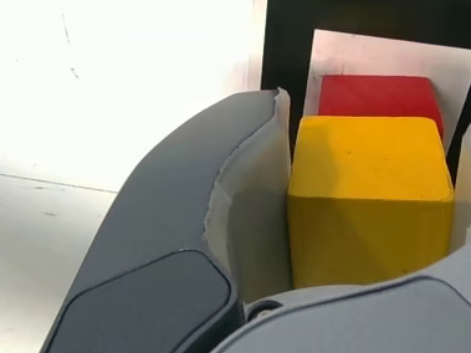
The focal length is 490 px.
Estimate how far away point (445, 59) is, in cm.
17.8
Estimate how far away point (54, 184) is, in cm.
23.2
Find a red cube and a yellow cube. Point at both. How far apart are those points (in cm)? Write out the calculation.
Red cube: pixel (346, 95), depth ≈ 17.2 cm
Yellow cube: pixel (370, 188), depth ≈ 11.6 cm
Offset in the image plane ≈ 2.8 cm
Depth offset = 17.2 - 11.6 = 5.6 cm
Straight-line distance = √(offset in the image plane² + depth offset²) = √(2.8² + 5.6²) = 6.3 cm
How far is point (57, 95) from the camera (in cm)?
20.5
